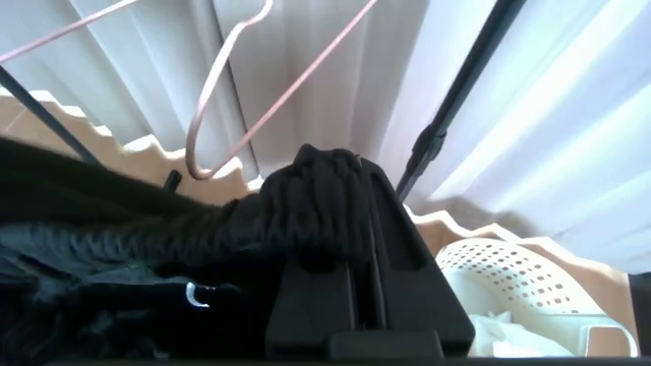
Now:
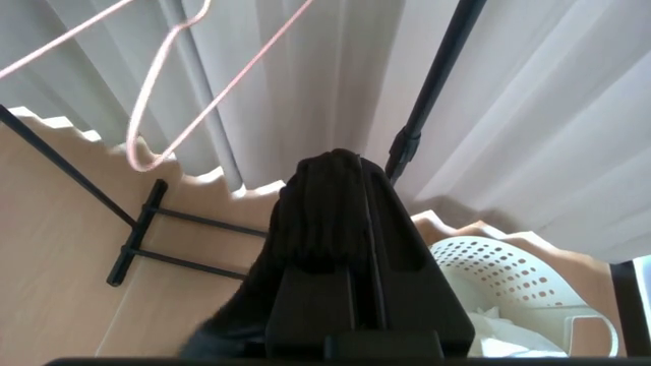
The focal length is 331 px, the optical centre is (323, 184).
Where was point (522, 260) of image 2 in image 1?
[538, 266]
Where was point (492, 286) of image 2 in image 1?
[505, 290]
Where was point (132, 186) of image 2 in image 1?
[148, 176]
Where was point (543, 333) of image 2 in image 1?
[558, 341]
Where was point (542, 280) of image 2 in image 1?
[558, 286]
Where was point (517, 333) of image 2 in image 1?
[530, 339]
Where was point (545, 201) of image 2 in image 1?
[564, 207]
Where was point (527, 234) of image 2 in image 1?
[543, 239]
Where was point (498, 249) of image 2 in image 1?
[514, 253]
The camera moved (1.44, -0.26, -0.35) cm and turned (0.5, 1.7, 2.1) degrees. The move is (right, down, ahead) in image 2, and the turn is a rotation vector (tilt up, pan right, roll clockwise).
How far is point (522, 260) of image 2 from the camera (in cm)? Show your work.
Same point in image 1: (538, 266)
Lens distortion: small
Corrected for the turn = (538, 266) rotated by (-0.5, -1.7, -2.1) degrees = (528, 260)
Parallax in x = 528 − 522 = 6 px, too small to triangulate
Depth ≈ 94.6 cm
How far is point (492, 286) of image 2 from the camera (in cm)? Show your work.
Same point in image 1: (505, 290)
Lens distortion: small
Corrected for the turn = (505, 290) rotated by (-0.5, -1.7, -2.1) degrees = (497, 285)
Parallax in x = 497 − 492 = 5 px, too small to triangulate
Depth ≈ 109.8 cm
